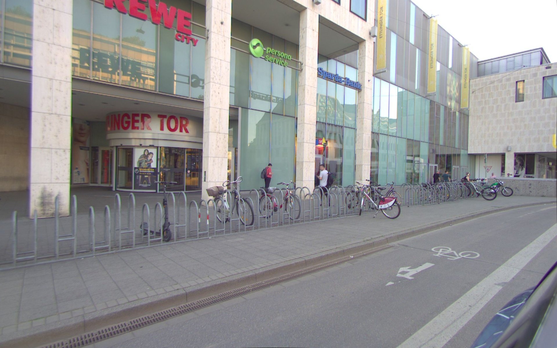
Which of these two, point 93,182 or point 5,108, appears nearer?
point 5,108

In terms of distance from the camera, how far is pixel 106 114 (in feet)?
52.2

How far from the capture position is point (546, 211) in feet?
37.9

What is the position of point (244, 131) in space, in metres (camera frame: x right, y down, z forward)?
(-1.67, -2.06, 15.79)

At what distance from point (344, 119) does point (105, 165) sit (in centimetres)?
1743

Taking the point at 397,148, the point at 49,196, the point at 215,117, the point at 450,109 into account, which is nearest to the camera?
the point at 49,196

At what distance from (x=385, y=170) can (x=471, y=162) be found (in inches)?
990

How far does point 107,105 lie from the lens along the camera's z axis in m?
14.0

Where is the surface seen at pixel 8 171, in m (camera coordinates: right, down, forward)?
(-13.05, 0.03, 14.09)

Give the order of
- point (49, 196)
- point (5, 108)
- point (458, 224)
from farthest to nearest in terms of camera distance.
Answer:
1. point (5, 108)
2. point (458, 224)
3. point (49, 196)

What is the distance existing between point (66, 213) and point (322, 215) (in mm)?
7423

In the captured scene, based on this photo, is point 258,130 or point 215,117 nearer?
point 215,117

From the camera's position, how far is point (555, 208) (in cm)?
1269

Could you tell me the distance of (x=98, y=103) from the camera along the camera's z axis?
13.5 meters

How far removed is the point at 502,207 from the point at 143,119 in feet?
55.9

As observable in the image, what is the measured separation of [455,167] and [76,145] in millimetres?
47061

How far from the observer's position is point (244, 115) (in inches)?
620

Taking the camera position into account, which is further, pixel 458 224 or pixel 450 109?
pixel 450 109

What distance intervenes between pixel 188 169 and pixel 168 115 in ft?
9.97

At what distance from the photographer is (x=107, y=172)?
20.5 metres

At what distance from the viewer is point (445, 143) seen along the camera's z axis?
33544mm

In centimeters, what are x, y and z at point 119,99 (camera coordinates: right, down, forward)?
(-690, -303, 1277)

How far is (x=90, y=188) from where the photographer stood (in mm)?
16683
